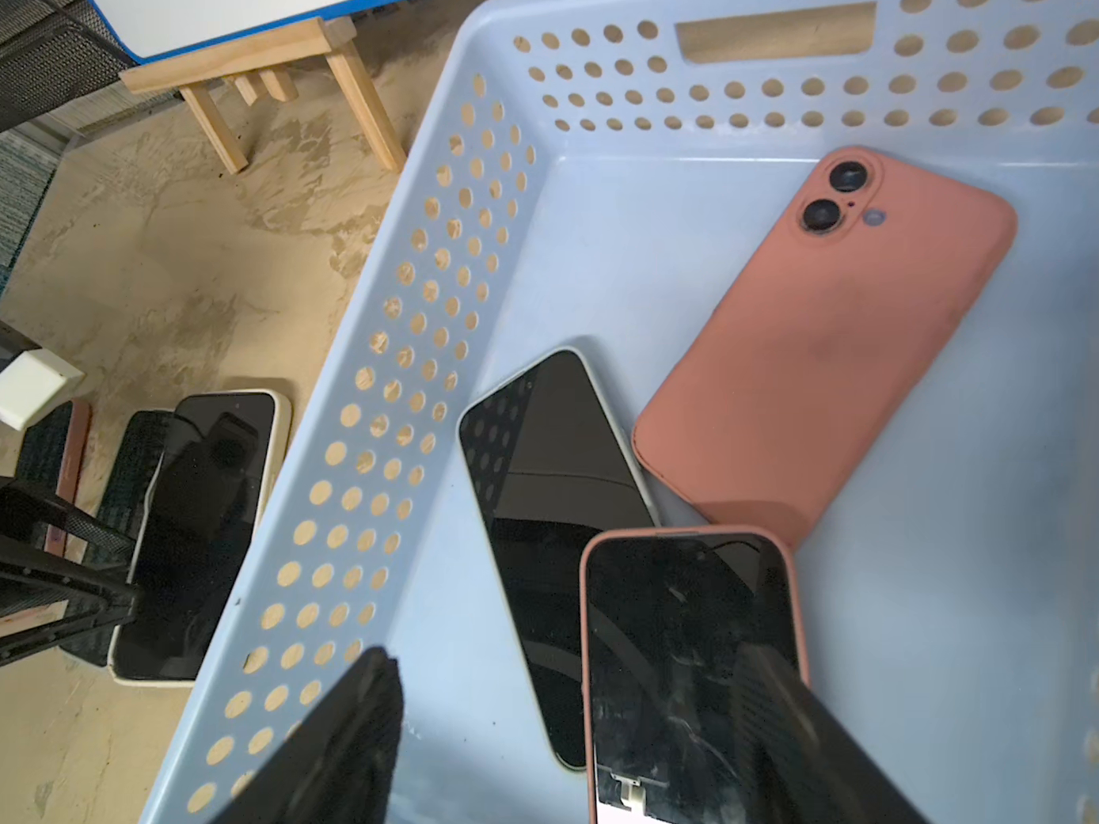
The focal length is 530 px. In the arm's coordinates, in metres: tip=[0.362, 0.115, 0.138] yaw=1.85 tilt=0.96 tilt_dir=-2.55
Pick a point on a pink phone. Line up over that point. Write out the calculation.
Pink phone: at (827, 343)
Going straight down, the gripper lands at: (693, 662)
Error right in the picture: about 0.061 m
Error up in the picture: about 0.103 m
Picture right, in the arm's axes = (cos(yaw), sin(yaw)) = (cos(1.85), sin(1.85)) = (-0.276, 0.961)
Picture up, in the arm's axes = (-sin(yaw), cos(yaw)) = (-0.961, -0.276)
Move = error right * picture right + error up * picture up = 0.061 * (-0.276, 0.961) + 0.103 * (-0.961, -0.276) = (-0.116, 0.030) m
Goal = tip + move = (0.362, 0.115) + (-0.116, 0.030) = (0.246, 0.145) m
Distance to move = sqrt((-0.116)^2 + 0.030^2) = 0.120 m
Lined up before moving (within 0.02 m)? 0.120 >= 0.02, so no
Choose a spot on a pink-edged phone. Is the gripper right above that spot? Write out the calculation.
Pink-edged phone: at (686, 630)
Going straight down, the gripper lands at: (693, 662)
Error right in the picture: about -0.001 m
Error up in the picture: about 0.010 m
Picture right, in the arm's axes = (cos(yaw), sin(yaw)) = (cos(1.85), sin(1.85)) = (-0.276, 0.961)
Picture up, in the arm's axes = (-sin(yaw), cos(yaw)) = (-0.961, -0.276)
Move = error right * picture right + error up * picture up = -0.001 * (-0.276, 0.961) + 0.010 * (-0.961, -0.276) = (-0.009, -0.004) m
Goal = tip + move = (0.362, 0.115) + (-0.009, -0.004) = (0.353, 0.111) m
Distance to move = sqrt((-0.009)^2 + (-0.004)^2) = 0.010 m
Lined up (within 0.02 m)? 0.010 < 0.02, so yes
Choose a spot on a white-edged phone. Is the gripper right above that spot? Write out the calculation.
White-edged phone: at (556, 515)
Going straight down, the gripper lands at: (693, 662)
Error right in the picture: about -0.054 m
Error up in the picture: about 0.051 m
Picture right, in the arm's axes = (cos(yaw), sin(yaw)) = (cos(1.85), sin(1.85)) = (-0.276, 0.961)
Picture up, in the arm's axes = (-sin(yaw), cos(yaw)) = (-0.961, -0.276)
Move = error right * picture right + error up * picture up = -0.054 * (-0.276, 0.961) + 0.051 * (-0.961, -0.276) = (-0.034, -0.066) m
Goal = tip + move = (0.362, 0.115) + (-0.034, -0.066) = (0.328, 0.049) m
Distance to move = sqrt((-0.034)^2 + (-0.066)^2) = 0.074 m
Lined up (within 0.02 m)? 0.074 >= 0.02, so no
